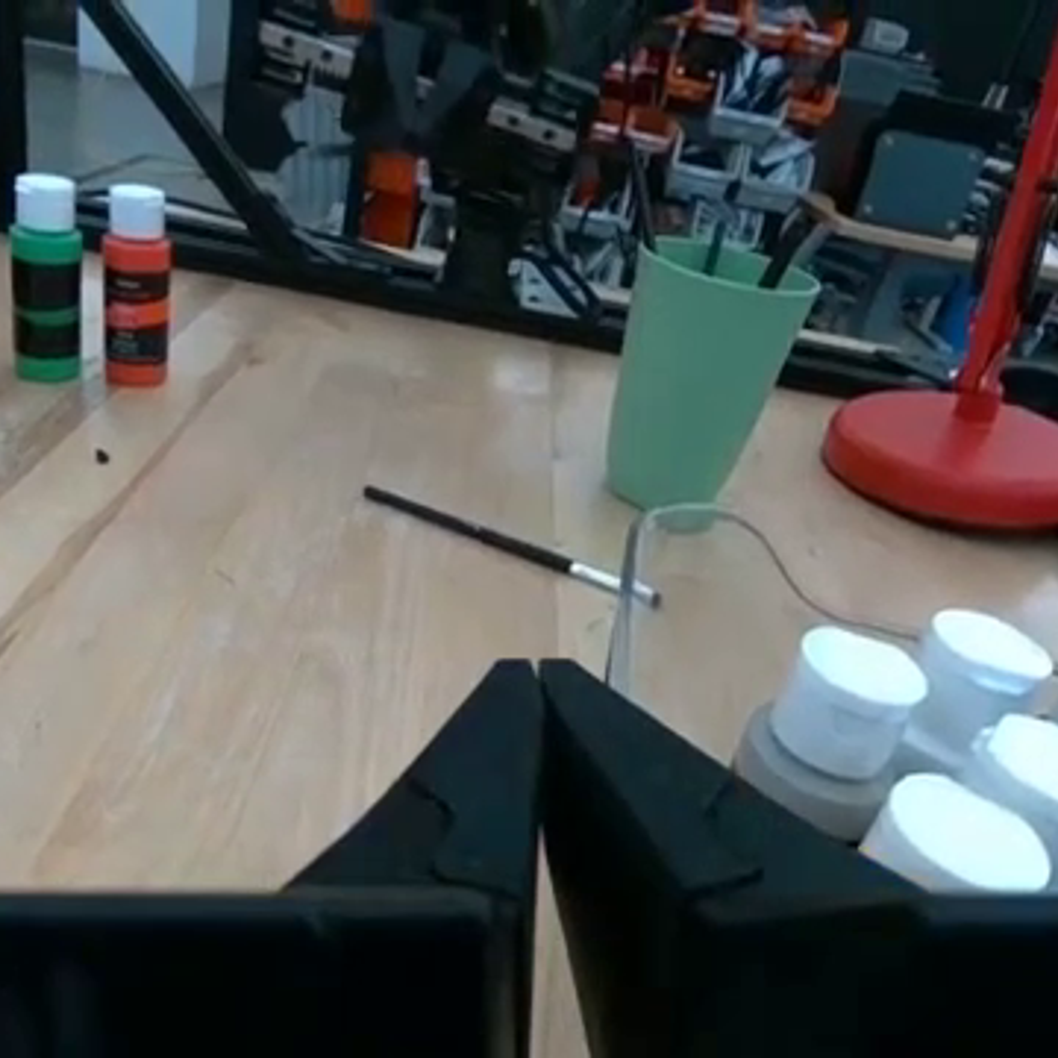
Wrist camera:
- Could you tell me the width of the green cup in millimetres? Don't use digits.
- seventy millimetres
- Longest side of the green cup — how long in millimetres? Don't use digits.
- one hundred twenty-eight millimetres
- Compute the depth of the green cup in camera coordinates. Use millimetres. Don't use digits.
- four hundred thirty-three millimetres
